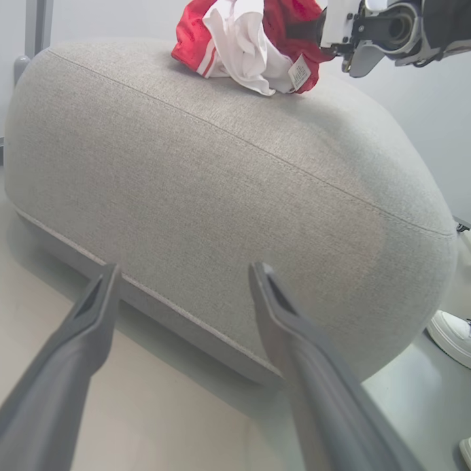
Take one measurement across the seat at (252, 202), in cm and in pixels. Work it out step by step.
Physical size ≈ 51.3 cm
Opposite edges: (31, 61), (430, 316)
Size in pixels = sqrt((430 - 31)^2 + (316 - 61)^2) = 474 px
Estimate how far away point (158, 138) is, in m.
0.322
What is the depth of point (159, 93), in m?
0.330
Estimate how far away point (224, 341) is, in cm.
38.5
